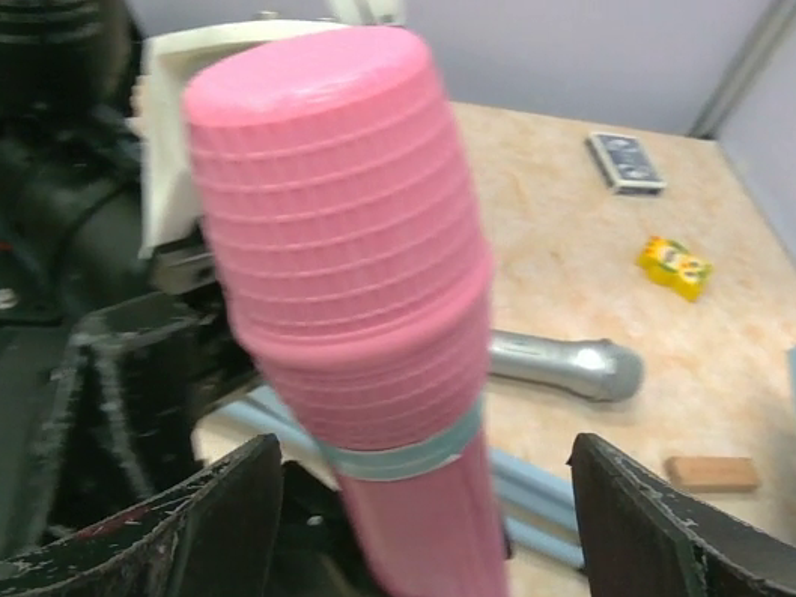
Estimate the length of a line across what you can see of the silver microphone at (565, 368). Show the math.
True size ≈ 3.7 cm
Endpoints: (564, 389), (568, 341)
Apparent size = sqrt((568 - 564)^2 + (389 - 341)^2) = 48 px
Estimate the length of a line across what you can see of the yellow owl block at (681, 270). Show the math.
True size ≈ 6.6 cm
Endpoints: (645, 251), (704, 283)
Apparent size = sqrt((704 - 645)^2 + (283 - 251)^2) = 67 px
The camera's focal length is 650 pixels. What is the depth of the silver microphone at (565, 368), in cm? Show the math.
Distance from the camera = focal length * true size / apparent size = 650 * 3.7 / 48 = 50.1 cm
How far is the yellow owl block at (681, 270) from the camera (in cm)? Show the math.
Distance from the camera = focal length * true size / apparent size = 650 * 6.6 / 67 = 64.0 cm
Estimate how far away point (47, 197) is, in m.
0.19
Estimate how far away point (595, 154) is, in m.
0.74
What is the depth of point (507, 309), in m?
0.57
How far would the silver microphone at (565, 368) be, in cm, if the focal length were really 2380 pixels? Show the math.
Distance from the camera = focal length * true size / apparent size = 2380 * 3.7 / 48 = 183.5 cm
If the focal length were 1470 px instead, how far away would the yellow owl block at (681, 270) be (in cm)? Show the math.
Distance from the camera = focal length * true size / apparent size = 1470 * 6.6 / 67 = 144.8 cm
